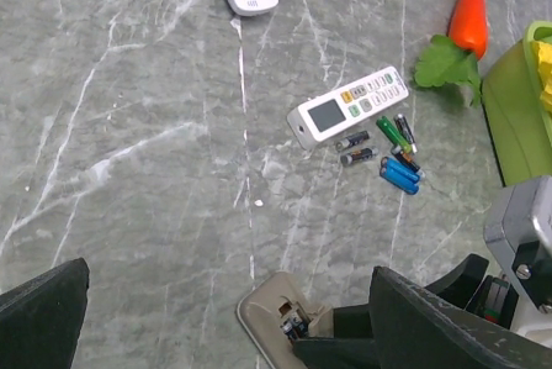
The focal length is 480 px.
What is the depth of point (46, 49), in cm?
32.0
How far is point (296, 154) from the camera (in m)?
0.406
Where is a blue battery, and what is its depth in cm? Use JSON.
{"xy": [389, 174], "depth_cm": 45.0}
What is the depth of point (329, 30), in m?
0.474
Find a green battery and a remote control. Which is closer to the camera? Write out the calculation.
Green battery: at (385, 122), depth ~ 46.7 cm
Remote control: at (324, 116), depth ~ 40.9 cm
Compare the depths: 40.9 < 46.7
Closer: remote control
